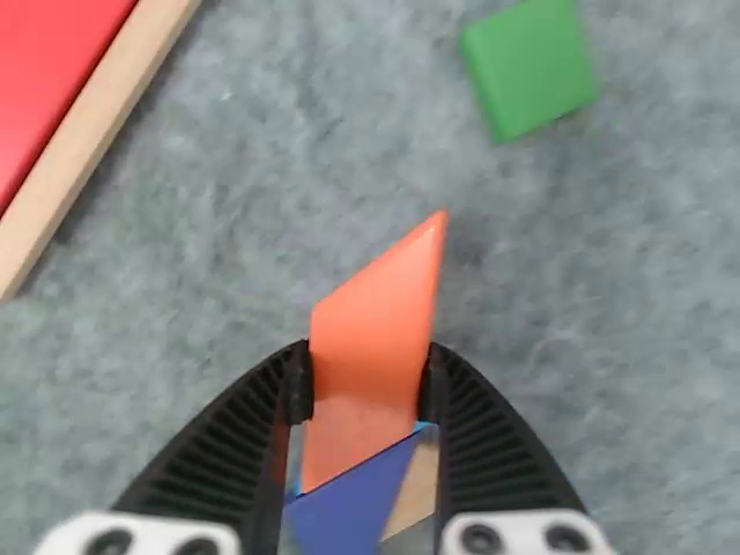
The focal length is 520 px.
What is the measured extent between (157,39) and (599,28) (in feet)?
0.449

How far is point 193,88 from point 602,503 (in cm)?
20.1

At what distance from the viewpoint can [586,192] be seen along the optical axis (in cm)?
17.9

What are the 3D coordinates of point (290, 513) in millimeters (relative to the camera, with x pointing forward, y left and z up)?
(164, 28, -74)

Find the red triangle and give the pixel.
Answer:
(46, 59)

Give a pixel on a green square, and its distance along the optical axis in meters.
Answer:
(531, 68), 0.160 meters

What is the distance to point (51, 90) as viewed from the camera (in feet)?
0.431

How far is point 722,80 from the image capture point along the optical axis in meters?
0.186

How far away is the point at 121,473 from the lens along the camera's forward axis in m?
0.158

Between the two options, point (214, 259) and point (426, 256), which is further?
point (214, 259)

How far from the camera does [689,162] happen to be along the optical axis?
0.186 metres

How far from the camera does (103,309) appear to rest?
15.0 centimetres

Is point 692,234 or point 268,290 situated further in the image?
point 692,234

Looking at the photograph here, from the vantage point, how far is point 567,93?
6.44 inches

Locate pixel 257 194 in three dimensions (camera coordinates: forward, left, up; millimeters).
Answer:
(155, 37, 25)

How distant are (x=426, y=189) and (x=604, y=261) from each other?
70mm

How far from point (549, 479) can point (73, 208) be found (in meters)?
0.139

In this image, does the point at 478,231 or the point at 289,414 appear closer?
the point at 289,414

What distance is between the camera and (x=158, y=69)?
0.478 ft
